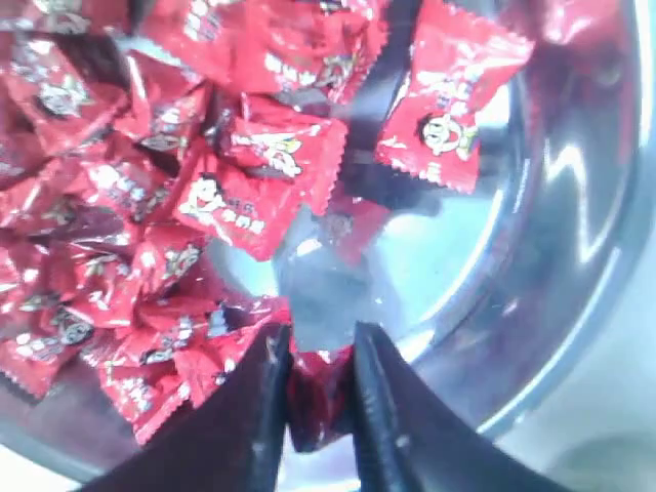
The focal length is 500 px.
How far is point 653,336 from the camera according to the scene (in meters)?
0.177

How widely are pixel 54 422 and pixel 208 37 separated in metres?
0.144

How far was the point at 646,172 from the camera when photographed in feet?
0.380

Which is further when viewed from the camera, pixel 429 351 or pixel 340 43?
pixel 429 351

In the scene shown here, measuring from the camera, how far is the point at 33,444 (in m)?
0.175

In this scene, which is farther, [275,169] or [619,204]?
[275,169]

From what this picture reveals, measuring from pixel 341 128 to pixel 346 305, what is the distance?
0.072m

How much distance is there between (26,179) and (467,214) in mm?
138

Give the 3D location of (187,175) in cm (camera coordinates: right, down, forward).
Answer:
(-4.1, -1.5, 14.9)

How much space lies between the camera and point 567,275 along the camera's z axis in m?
0.138

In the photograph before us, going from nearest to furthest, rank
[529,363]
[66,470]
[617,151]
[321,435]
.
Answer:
1. [321,435]
2. [617,151]
3. [529,363]
4. [66,470]

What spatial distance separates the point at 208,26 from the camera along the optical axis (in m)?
0.129

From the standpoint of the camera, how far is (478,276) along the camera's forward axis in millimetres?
168

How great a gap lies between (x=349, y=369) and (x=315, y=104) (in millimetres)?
85

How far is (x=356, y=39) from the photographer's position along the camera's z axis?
0.122 meters

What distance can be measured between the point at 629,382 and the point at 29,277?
0.209 meters

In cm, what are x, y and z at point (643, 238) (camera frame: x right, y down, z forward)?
(7.6, 0.3, 12.3)

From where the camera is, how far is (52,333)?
0.562 feet

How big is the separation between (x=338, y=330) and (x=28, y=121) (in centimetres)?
11.0

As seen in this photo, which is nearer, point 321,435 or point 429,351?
point 321,435

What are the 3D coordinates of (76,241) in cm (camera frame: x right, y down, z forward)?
(-8.4, 0.5, 17.0)

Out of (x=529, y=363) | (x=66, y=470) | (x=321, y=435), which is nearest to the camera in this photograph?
(x=321, y=435)

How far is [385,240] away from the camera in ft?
0.550
